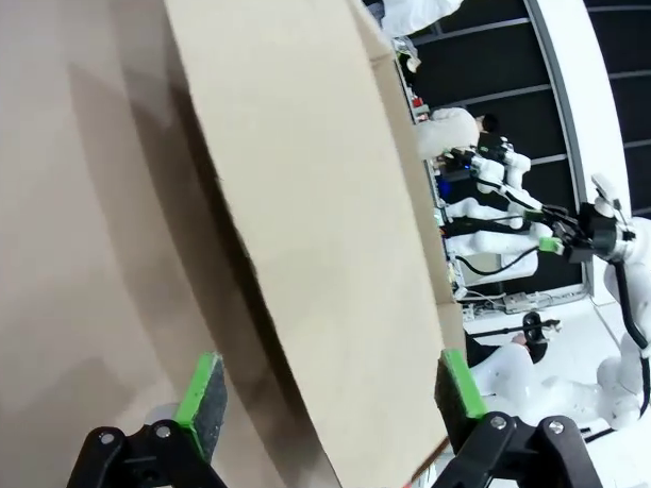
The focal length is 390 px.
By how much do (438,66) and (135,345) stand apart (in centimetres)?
470.9

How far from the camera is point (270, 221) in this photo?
17.6 cm

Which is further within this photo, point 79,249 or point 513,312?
point 513,312

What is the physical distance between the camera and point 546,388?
0.805m

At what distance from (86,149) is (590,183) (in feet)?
16.574

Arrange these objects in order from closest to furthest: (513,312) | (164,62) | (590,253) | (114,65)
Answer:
(114,65) < (164,62) < (590,253) < (513,312)

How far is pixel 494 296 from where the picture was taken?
511.7 cm

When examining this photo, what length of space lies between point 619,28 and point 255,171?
5.334 meters

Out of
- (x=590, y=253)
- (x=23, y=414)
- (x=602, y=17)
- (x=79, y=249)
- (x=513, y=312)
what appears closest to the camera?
(x=23, y=414)

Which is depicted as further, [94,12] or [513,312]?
[513,312]

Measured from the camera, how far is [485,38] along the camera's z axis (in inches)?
150.84

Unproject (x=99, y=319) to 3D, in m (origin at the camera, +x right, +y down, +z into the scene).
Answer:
(-0.089, 0.029, 0.132)

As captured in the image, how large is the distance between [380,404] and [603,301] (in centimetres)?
554.9

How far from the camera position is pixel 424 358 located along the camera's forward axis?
25.7 cm

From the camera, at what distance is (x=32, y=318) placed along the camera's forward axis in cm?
10.4

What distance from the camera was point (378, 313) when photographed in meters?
0.223

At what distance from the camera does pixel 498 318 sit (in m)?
4.924

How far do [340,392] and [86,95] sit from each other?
198 mm

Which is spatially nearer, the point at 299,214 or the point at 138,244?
the point at 138,244

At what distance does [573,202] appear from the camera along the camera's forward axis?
4.197 metres

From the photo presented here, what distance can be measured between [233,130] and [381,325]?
5.44 inches

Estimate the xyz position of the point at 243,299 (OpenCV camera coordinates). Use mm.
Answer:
(-50, 33, 228)

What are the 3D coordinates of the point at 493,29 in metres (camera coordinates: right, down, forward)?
(1.965, -2.543, 3.757)
